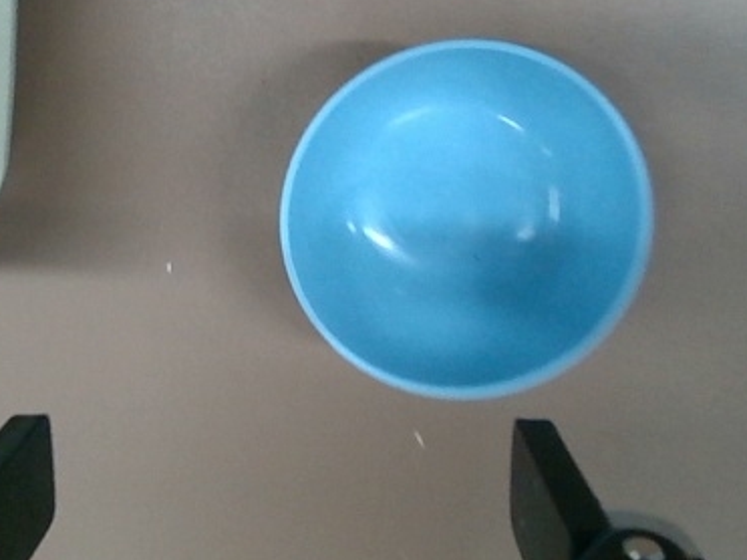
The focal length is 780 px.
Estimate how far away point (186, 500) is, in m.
0.37
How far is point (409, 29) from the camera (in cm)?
32.5
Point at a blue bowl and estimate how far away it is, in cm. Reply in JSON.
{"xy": [466, 210], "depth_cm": 32.6}
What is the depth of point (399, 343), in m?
0.31
